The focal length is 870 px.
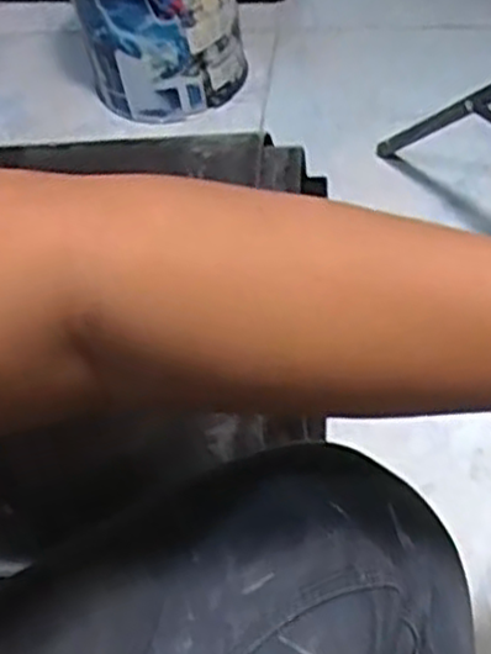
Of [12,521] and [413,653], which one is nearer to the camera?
[413,653]

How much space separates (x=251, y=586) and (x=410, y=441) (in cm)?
36.3

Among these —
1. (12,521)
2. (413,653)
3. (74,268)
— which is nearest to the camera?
(74,268)

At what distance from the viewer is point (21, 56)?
1.23 metres

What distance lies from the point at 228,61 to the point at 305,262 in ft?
2.57

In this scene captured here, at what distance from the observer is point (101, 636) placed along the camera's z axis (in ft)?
1.30

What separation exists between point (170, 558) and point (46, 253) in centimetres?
18.9

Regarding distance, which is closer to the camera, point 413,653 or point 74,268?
point 74,268

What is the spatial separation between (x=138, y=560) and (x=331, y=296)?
182 mm

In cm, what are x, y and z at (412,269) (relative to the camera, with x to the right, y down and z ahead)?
(6.1, -2.0, 31.6)

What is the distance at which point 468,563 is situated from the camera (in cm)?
65.1

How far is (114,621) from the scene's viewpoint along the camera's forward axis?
0.40 meters

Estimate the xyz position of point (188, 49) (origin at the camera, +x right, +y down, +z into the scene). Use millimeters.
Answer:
(-60, -294, 981)

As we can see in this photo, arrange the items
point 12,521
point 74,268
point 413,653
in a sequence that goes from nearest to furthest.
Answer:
point 74,268, point 413,653, point 12,521

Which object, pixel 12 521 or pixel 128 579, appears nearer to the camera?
pixel 128 579

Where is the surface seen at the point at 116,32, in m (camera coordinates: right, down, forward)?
(-0.132, -0.303, 0.960)

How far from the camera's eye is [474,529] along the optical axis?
0.67m

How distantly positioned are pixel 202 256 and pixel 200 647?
18.8 centimetres

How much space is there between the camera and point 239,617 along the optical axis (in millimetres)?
382

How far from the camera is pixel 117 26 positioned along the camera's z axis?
3.140ft

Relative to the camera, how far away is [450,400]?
335 millimetres

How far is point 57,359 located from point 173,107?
2.605 ft

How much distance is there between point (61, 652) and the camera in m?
0.40
